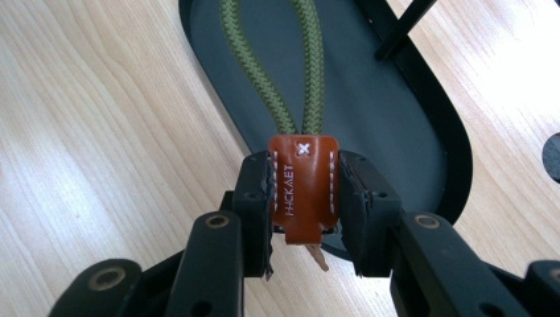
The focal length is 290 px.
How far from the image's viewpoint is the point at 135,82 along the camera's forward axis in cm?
24.4

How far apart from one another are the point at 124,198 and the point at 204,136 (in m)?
0.081

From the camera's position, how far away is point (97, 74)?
24.3 cm

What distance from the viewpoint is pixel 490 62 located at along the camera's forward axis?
25.8 centimetres

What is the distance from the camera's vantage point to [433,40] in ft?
0.848

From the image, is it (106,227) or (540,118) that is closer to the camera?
(106,227)

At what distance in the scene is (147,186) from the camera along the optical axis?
234 mm

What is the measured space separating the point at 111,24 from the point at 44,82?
7.5 cm

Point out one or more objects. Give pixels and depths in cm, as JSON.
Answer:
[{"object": "dark oval tray", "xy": [411, 132], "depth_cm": 24.6}]

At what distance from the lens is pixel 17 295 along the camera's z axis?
0.222 metres

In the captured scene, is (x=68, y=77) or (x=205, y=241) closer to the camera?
(x=205, y=241)

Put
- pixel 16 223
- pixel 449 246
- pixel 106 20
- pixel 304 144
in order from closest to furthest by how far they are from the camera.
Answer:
1. pixel 449 246
2. pixel 304 144
3. pixel 16 223
4. pixel 106 20

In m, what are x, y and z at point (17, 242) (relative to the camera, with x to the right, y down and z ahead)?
(-0.207, 0.067, 0.226)

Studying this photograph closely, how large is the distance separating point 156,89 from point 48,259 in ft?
0.528

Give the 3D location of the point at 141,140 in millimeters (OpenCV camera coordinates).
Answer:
(-115, -15, 238)

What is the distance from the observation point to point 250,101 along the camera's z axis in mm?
246

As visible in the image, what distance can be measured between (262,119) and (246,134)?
0.060ft

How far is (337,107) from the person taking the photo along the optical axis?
247 mm
